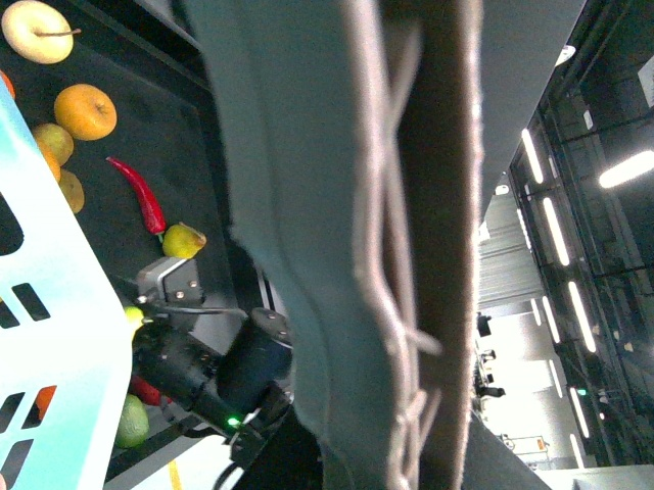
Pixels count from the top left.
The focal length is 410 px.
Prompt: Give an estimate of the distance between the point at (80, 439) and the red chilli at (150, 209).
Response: about 22.4 inches

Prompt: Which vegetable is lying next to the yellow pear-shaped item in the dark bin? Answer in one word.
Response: Chilli

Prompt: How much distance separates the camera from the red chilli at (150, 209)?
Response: about 28.2 inches

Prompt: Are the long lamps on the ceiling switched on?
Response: Yes, they're glowing.

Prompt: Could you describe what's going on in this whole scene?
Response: A dark bin holds colourful fruit and vegetables, including an orange and a red chilli, with a pale perforated basket at the left and black robotic equipment near the bin. A large, blurry grey shape fills the middle of the view. Behind it is a big indoor space with rows of bright ceiling lights.

